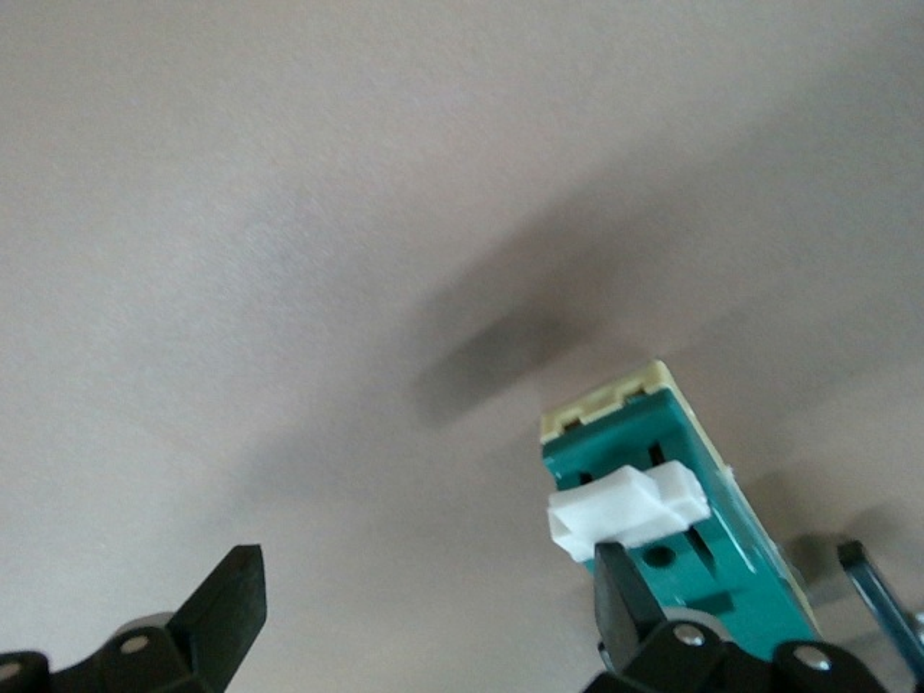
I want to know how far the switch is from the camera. 5.9in
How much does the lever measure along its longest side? 1.6in
